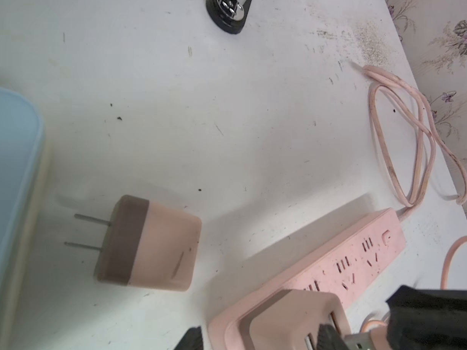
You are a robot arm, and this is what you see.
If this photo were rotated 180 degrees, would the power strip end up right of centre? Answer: no
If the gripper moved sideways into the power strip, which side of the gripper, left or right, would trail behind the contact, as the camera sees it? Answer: left
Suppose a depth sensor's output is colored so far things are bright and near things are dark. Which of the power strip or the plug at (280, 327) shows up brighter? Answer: the power strip
